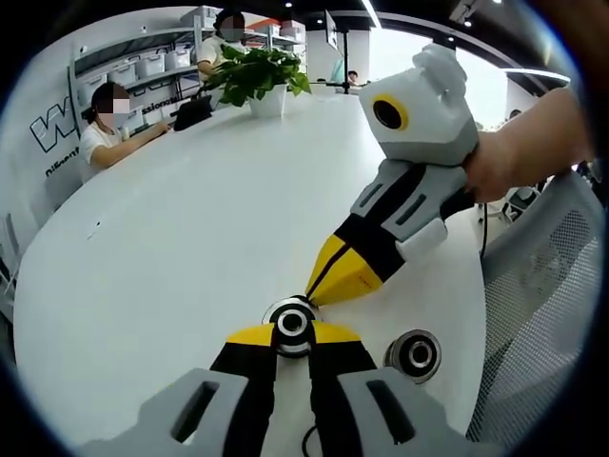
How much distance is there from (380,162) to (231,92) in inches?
22.13

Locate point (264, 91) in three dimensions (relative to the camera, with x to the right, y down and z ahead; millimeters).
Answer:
(-126, -470, 551)

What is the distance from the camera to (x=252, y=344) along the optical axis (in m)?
0.09

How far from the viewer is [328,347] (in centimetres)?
7.8

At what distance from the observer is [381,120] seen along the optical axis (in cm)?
10.8

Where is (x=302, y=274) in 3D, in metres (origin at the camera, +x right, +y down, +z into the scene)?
(0.000, 0.038, 0.176)

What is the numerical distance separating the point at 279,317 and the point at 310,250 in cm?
8.3

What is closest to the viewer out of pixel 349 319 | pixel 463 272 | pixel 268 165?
pixel 349 319

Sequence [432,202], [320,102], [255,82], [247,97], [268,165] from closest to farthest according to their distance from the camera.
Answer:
[432,202] → [268,165] → [255,82] → [247,97] → [320,102]

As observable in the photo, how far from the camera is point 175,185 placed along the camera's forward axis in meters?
0.31

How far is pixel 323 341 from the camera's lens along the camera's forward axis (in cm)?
8.2

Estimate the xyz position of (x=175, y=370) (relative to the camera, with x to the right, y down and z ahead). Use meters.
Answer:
(-0.099, 0.109, 0.106)

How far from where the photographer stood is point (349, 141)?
427 millimetres

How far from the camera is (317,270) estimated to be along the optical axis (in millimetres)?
141

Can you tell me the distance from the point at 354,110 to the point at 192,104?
728 mm

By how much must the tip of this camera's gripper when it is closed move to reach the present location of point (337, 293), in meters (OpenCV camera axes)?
(0.020, -0.017, 0.013)

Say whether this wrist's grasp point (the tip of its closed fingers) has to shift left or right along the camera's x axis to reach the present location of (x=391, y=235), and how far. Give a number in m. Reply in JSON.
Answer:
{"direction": "right", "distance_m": 0.049}

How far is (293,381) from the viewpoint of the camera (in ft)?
0.36

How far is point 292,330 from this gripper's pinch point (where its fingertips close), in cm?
1.3

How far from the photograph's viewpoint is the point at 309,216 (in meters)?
0.23

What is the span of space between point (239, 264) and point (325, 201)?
13.3 centimetres

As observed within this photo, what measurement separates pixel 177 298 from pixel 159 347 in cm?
5.2

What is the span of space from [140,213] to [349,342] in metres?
0.35

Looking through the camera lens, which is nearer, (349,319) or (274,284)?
(349,319)

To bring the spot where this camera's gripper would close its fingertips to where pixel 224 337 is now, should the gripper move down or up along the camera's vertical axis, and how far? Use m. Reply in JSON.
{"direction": "down", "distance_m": 0.023}

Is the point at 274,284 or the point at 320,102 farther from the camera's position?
the point at 320,102

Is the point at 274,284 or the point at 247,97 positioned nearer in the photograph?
the point at 274,284
